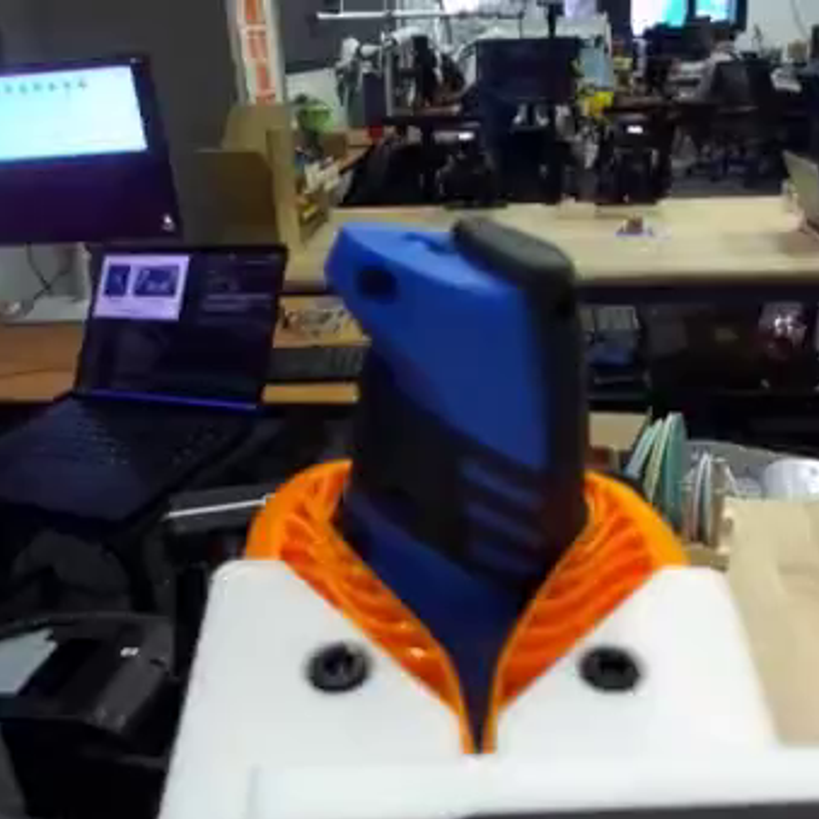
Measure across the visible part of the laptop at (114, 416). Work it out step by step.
Real size ≈ 39.5 cm
Edge pixels: (40, 509), (253, 246)
Size in pixels = √((253 − 40)² + (509 − 246)²) = 338 px
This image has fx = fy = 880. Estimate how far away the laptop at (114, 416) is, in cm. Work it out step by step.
Distance = focal length × real size ÷ size in pixels = 880 × 39.5 ÷ 338 = 102.8 cm
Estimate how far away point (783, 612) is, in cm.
72.1
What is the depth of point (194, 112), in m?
2.50
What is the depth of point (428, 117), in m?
4.72
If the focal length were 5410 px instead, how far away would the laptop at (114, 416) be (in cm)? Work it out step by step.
Distance = focal length × real size ÷ size in pixels = 5410 × 39.5 ÷ 338 = 632.2 cm
